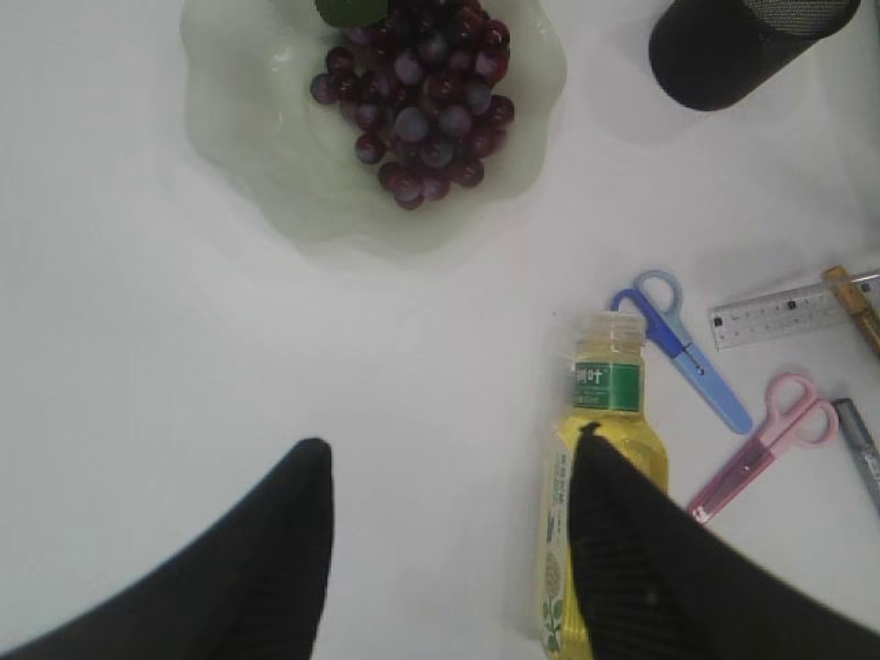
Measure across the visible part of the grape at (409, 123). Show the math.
Actual size ≈ 1.9 cm
Endpoints: (399, 113), (423, 138)
Apparent size = √((423 - 399)² + (138 - 113)²) = 35 px
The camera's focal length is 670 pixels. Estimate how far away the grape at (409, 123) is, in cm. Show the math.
Distance from the camera = focal length × actual size / apparent size = 670 × 1.9 / 35 = 36.4 cm
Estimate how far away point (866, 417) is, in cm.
45.9
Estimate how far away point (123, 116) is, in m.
0.433
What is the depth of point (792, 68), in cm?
48.1
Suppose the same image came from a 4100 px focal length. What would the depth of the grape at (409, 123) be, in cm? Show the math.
Distance from the camera = focal length × actual size / apparent size = 4100 × 1.9 / 35 = 222.6 cm
